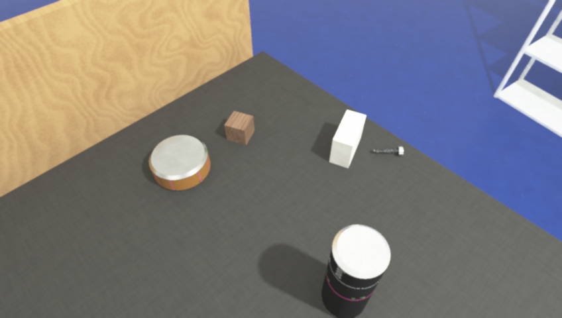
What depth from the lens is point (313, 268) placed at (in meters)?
0.461

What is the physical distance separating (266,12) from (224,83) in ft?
5.552

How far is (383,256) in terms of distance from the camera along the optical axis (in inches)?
12.99

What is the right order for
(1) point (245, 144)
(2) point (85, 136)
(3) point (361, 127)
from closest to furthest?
(3) point (361, 127) → (1) point (245, 144) → (2) point (85, 136)

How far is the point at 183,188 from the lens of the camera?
52.9cm

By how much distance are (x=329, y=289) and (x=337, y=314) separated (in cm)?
4.9

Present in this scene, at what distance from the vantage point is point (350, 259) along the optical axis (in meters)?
0.328

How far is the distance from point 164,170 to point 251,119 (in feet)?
0.509

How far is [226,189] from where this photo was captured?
0.537 meters

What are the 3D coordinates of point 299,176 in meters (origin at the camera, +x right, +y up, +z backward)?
(0.028, -0.026, -0.551)

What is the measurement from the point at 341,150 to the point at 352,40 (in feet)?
5.380

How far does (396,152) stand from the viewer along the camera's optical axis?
572mm

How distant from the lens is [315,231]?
1.620ft

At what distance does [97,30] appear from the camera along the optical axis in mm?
542

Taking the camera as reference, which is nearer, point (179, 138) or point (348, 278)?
point (348, 278)

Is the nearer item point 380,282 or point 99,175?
point 380,282

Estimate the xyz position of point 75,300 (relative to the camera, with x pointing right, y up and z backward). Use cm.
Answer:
(-24.5, -16.9, -43.8)
